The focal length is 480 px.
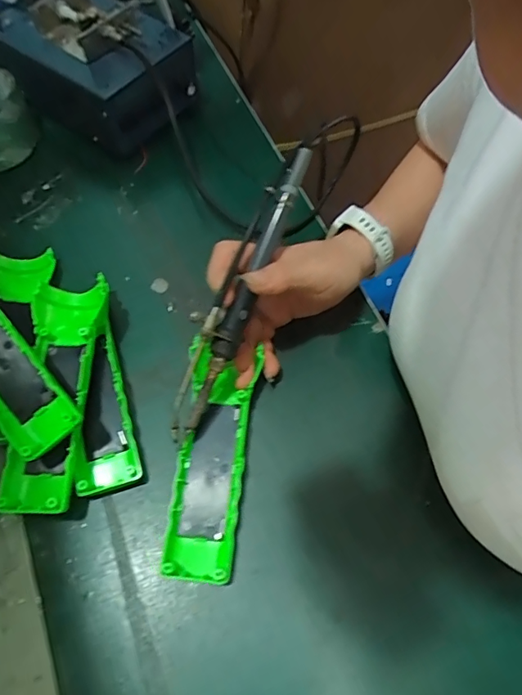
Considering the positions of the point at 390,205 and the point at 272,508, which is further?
the point at 390,205

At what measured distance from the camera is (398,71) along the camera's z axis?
724 mm

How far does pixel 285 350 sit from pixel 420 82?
602 mm

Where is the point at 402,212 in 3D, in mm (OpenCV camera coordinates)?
(117, -111, 399)

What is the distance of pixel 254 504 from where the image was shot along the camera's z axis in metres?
0.33

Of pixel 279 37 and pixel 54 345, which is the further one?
pixel 279 37

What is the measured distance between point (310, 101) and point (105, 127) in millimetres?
382

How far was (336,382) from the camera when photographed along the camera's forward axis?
37.5 centimetres

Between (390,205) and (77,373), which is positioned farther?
(390,205)

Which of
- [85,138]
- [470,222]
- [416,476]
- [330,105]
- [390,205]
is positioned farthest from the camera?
[330,105]

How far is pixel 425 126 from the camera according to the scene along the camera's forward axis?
39.4 centimetres

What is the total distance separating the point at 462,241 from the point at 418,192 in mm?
151

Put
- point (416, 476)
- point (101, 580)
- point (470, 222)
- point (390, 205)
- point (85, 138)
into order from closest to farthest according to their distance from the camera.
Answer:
point (470, 222)
point (101, 580)
point (416, 476)
point (390, 205)
point (85, 138)

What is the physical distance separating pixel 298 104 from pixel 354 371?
0.49m

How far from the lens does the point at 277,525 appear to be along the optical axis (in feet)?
1.07

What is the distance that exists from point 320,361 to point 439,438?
4.52 inches

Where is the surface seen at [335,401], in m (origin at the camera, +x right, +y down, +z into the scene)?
(0.057, 0.041, 0.368)

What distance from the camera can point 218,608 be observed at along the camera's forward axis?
30.2 cm

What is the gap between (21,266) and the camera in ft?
1.32

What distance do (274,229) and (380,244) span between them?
0.314ft

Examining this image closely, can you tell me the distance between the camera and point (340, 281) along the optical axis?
33.6 centimetres

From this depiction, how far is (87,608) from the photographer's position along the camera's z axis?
0.30m

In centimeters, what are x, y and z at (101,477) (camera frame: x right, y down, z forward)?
(-11.1, 9.0, 33.7)
